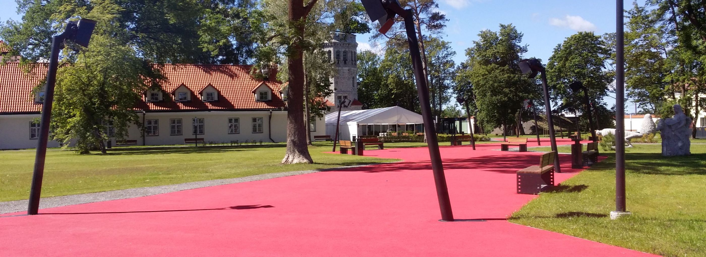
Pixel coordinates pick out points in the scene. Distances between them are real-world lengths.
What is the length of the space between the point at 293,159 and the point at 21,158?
1729 centimetres

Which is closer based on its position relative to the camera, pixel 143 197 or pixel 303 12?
pixel 143 197

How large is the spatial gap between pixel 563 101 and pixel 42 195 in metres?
64.3

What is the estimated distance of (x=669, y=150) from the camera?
72.0ft

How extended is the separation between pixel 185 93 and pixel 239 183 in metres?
35.9

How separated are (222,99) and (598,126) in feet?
101

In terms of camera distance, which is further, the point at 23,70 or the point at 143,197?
the point at 23,70

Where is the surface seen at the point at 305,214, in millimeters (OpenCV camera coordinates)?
(-811, 1461, 9594)

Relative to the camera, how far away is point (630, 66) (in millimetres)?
47500

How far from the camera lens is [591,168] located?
1767 centimetres

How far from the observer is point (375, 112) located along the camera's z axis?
5075 cm

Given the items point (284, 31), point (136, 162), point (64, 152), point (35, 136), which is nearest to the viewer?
point (284, 31)

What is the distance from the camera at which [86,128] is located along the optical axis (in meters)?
34.8

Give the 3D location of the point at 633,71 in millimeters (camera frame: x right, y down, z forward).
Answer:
(23761, -4842, 47938)

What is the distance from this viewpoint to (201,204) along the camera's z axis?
11.1 metres

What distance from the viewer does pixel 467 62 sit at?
77000 mm

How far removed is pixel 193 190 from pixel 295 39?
8.63 m

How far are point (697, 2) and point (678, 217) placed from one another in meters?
27.6

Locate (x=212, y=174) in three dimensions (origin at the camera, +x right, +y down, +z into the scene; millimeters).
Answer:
(-4525, 1470, 18266)

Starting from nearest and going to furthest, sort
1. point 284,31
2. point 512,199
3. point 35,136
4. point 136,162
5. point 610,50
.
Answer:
point 512,199
point 284,31
point 136,162
point 35,136
point 610,50

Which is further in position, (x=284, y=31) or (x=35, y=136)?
(x=35, y=136)

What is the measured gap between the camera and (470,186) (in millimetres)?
13484

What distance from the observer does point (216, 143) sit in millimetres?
47500
